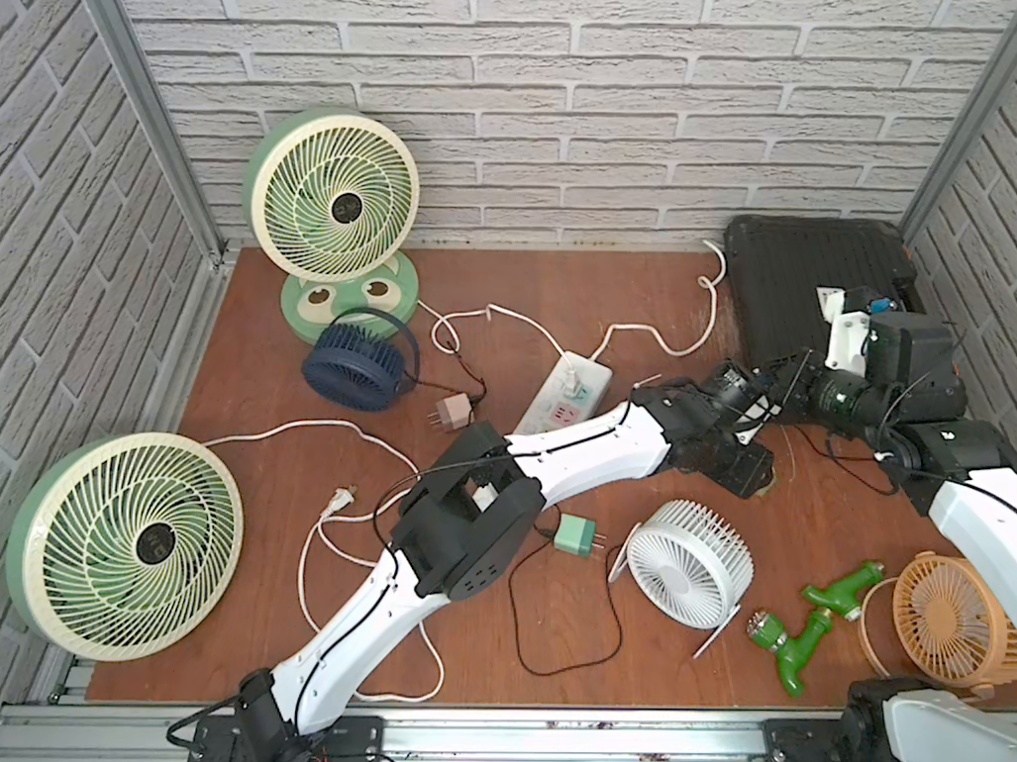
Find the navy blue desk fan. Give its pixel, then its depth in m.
(353, 365), 0.929 m
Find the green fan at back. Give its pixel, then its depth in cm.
(333, 192), 93.0 cm
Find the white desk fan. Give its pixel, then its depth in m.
(688, 564), 0.767 m
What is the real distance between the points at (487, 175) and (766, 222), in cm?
46.1
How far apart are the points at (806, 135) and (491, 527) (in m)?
0.829
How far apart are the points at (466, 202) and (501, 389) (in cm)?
34.4
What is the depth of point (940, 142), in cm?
109.7
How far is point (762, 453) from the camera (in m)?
0.827
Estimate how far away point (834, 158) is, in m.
1.129
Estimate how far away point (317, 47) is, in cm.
98.2
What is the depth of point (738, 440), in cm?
84.2
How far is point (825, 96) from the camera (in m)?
1.044
